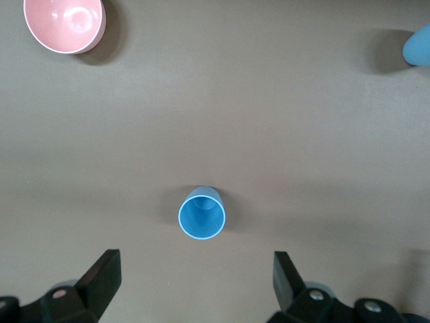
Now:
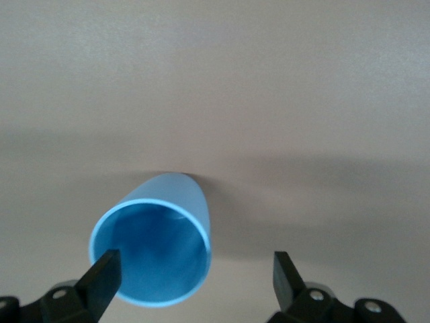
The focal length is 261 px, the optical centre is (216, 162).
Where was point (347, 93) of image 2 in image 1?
[288, 150]
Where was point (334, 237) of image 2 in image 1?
[285, 221]
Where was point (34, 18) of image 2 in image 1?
[144, 113]
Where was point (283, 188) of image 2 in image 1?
[259, 194]
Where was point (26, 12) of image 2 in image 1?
[141, 111]
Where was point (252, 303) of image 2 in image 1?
[243, 257]
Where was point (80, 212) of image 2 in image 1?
[155, 206]
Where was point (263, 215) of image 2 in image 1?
[249, 208]
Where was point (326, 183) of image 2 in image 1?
[280, 192]
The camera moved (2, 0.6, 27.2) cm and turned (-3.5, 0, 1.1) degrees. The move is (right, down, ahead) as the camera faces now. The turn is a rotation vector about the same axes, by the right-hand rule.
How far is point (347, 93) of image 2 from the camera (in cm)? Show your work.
In image 1: (288, 150)
Lens distortion: small
Corrected for the turn = (288, 150) rotated by (3.5, 0, -1.1) degrees = (288, 133)
Parallax in x = 288 − 347 = -59 px
Pixels from centre = 288 − 216 = 72 px
Depth = (focal length × move right − pixels from centre × move ahead) ÷ parallax = (261 × 2 − 72 × 27.2) ÷ (-59) = (522 − 1958.4) ÷ (-59) = -1436.4 ÷ (-59) = 24.3 cm
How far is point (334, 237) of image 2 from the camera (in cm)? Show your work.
In image 1: (285, 221)
Lens distortion: small
Corrected for the turn = (285, 221) rotated by (3.5, 0, -1.1) degrees = (285, 203)
Parallax in x = 285 − 334 = -49 px
Pixels from centre = 285 − 216 = 69 px
Depth = (focal length × move right − pixels from centre × move ahead) ÷ parallax = (261 × 2 − 69 × 27.2) ÷ (-49) = (522 − 1876.8) ÷ (-49) = -1354.8 ÷ (-49) = 27.6 cm
